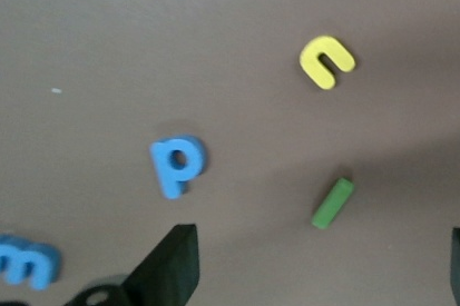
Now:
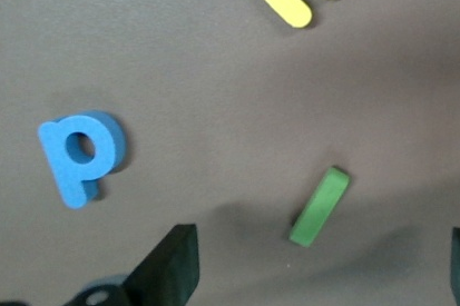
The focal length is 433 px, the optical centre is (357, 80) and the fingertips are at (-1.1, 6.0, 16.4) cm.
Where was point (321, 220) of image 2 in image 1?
[333, 213]
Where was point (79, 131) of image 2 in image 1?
[177, 149]
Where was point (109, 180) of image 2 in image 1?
[194, 181]
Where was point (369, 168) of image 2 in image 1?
[367, 179]
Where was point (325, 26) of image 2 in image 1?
[342, 86]
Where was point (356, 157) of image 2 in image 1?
[359, 171]
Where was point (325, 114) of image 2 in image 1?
[339, 142]
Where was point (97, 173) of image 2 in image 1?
[186, 176]
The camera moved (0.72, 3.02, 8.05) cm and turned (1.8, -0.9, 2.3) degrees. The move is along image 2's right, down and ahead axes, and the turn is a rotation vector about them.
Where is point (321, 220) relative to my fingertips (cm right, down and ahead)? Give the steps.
In image 1: (333, 213)
Lens distortion: small
Corrected for the turn = (333, 213) rotated by (-1.8, 0.9, -2.3) degrees = (345, 229)
Parallax in x = 345 − 321 = 24 px
Pixels from centre = 345 − 357 = -12 px
Depth = (focal length × move right − pixels from centre × move ahead) / parallax = (433 × 0.72 − (-12) × 8.05) / 24 = (311.76 − (-96.6)) / 24 = 408.36 / 24 = 17.0 cm
Right of the camera = (x − centre x) × depth / focal length = (321 − 357) × 17.0 / 433 = -1.4 cm
Down from the camera = (y − centre y) × depth / focal length = (220 − 80) × 17.0 / 433 = 5.5 cm
From the fingertips = (right, down, depth) − fingertips = (-1.4, 5.5, 17.0) − (-1.1, 6.0, 16.4) = (-0.3, -0.5, 0.6) cm
If I closed now, would that point be between the fingertips? maybe
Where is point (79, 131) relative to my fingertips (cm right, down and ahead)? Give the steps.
In image 1: (177, 149)
Lens distortion: small
Corrected for the turn = (177, 149) rotated by (-1.8, 0.9, -2.3) degrees = (187, 170)
Parallax in x = 187 − 79 = 108 px
Pixels from centre = 187 − 357 = -170 px
Depth = (focal length × move right − pixels from centre × move ahead) / parallax = (433 × 0.72 − (-170) × 8.05) / 108 = (311.76 − (-1368.5)) / 108 = 1680.26 / 108 = 15.6 cm
Right of the camera = (x − centre x) × depth / focal length = (79 − 357) × 15.6 / 433 = -10.0 cm
Down from the camera = (y − centre y) × depth / focal length = (131 − 80) × 15.6 / 433 = 1.8 cm
From the fingertips = (right, down, depth) − fingertips = (-10.0, 1.8, 15.6) − (-1.1, 6.0, 16.4) = (-8.9, -4.2, -0.8) cm
If I closed now, would that point be between the fingertips? no
